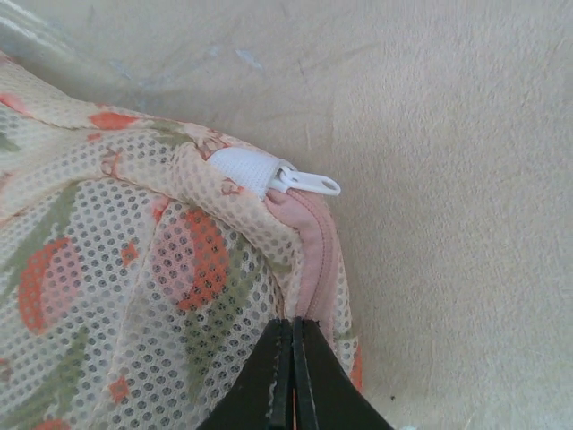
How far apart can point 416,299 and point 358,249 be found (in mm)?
25

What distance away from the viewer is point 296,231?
9.3cm

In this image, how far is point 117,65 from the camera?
16.3 centimetres

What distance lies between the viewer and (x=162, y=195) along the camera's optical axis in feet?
0.334

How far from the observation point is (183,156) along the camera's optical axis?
10.1cm

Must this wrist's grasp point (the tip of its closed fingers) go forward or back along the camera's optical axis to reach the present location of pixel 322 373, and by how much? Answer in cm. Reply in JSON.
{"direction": "back", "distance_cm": 3.1}

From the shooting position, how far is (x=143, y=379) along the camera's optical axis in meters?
0.089

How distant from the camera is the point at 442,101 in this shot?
0.117m

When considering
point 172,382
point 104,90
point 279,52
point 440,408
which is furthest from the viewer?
point 104,90

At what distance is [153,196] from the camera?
0.102 m

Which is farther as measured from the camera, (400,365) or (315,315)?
(400,365)

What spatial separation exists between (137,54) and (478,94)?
144mm

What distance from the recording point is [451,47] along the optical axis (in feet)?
0.385

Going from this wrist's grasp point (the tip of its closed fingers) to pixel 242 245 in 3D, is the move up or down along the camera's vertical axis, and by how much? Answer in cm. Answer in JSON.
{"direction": "up", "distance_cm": 2.6}

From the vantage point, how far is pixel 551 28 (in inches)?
4.27

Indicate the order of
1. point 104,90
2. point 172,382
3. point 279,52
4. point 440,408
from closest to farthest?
point 172,382
point 440,408
point 279,52
point 104,90

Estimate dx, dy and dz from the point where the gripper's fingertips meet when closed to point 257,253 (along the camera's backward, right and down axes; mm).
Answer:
(0, -10, -24)

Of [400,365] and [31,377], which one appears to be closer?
[31,377]

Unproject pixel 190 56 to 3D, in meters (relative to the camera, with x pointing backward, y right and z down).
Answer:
(-0.150, -0.042, -0.069)

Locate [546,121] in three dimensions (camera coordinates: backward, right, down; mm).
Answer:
(-107, 80, -29)

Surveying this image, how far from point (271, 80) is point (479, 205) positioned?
0.289 ft

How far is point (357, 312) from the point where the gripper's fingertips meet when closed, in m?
0.034

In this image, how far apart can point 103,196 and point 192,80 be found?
7.0 centimetres

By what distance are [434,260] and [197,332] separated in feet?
0.253

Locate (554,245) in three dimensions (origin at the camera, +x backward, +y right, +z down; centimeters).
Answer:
(-10.4, 8.0, 0.9)

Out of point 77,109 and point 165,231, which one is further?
point 77,109

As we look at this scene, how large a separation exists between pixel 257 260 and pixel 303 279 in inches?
0.54
